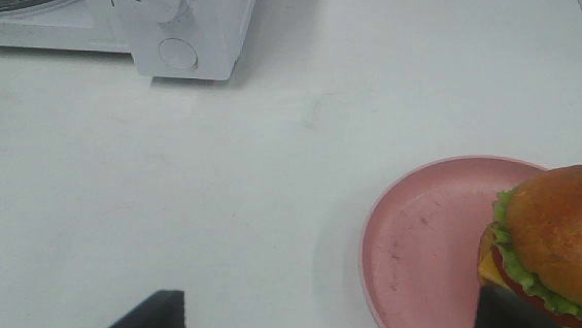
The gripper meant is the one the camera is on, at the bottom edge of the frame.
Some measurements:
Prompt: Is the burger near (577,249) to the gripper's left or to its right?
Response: Right

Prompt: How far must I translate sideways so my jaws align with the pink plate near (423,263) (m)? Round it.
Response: Right 0.08 metres

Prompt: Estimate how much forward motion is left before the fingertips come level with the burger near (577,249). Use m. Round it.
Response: ~0.17 metres

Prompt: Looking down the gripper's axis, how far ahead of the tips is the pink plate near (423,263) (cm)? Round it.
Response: ~25 centimetres

